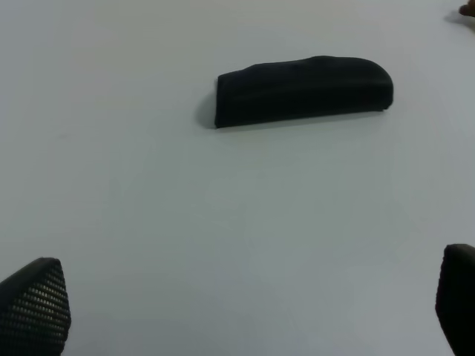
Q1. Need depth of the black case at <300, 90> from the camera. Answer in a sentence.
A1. The distance between the lens and the black case at <300, 90> is 44.0 centimeters.

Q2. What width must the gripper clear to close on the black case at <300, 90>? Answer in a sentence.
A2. Measured across, the black case at <300, 90> comes to 5.9 centimeters.

